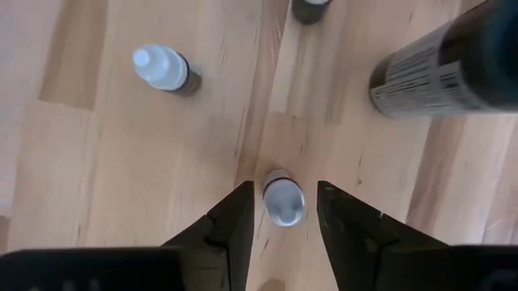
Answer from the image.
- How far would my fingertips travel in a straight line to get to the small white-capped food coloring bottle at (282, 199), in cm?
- 0.5 cm
